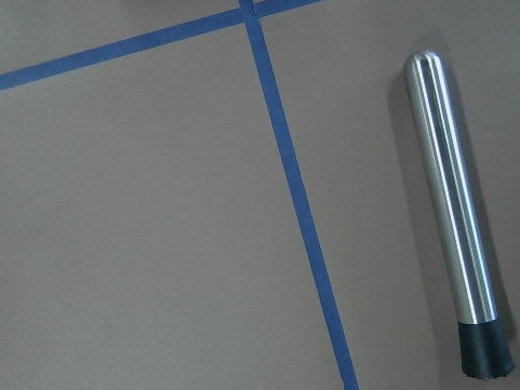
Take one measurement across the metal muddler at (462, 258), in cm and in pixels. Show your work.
Real size ≈ 21.0 cm
Edge pixels: (414, 54), (490, 377)
Apparent size = sqrt((490 - 414)^2 + (377 - 54)^2) = 332 px
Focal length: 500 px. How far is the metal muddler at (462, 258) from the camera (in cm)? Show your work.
Distance from the camera = focal length * real size / apparent size = 500 * 21.0 / 332 = 31.6 cm
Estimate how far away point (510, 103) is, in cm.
32.9
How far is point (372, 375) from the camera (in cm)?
34.1
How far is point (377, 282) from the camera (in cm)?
33.7
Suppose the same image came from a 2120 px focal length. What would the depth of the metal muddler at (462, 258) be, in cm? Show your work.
Distance from the camera = focal length * real size / apparent size = 2120 * 21.0 / 332 = 134.1 cm
